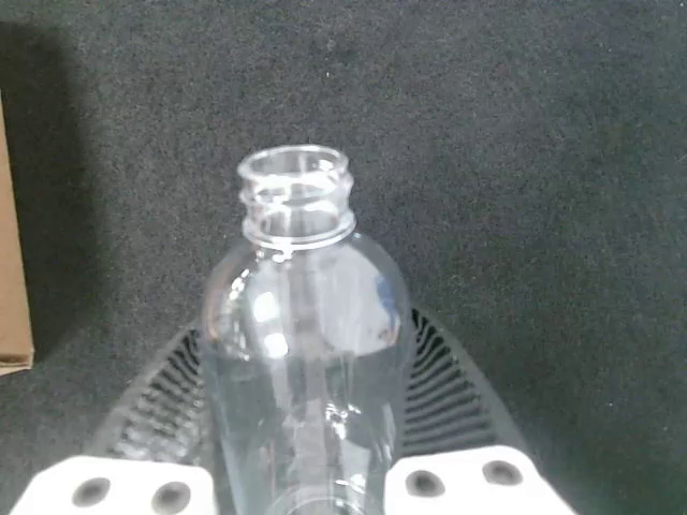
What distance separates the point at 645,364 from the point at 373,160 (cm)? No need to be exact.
12
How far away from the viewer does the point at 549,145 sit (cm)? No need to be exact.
19
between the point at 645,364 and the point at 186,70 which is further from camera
point at 186,70
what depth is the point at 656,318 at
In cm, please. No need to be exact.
18
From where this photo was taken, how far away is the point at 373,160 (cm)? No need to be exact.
19
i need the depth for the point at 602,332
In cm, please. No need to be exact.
18
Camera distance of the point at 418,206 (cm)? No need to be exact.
19
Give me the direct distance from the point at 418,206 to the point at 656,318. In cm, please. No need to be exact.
9
